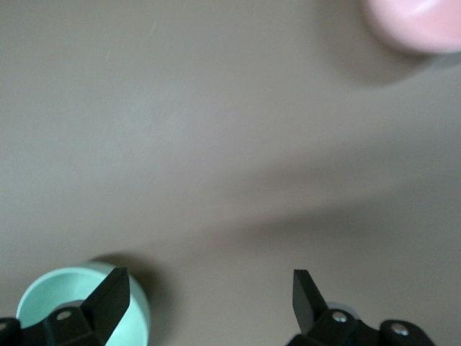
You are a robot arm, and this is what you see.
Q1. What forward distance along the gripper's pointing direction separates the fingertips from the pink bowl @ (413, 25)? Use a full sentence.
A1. The approach depth from the fingertips to the pink bowl @ (413, 25) is about 119 millimeters.

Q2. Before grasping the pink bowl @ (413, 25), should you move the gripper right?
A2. Yes.

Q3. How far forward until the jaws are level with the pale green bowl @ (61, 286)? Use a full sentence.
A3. Counting only the direction the gripper points, the pale green bowl @ (61, 286) is ahead of the jaw tips by 125 millimeters.

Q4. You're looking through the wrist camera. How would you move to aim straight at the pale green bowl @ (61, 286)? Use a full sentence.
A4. The end effector points straight at the pale green bowl @ (61, 286) after shifting 170 millimeters left and 75 millimeters down.

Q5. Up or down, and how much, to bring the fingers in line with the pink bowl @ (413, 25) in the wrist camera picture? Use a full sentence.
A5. In the end effector's frame, the pink bowl @ (413, 25)'s up/down displacement from the approach line is 188 millimeters up.

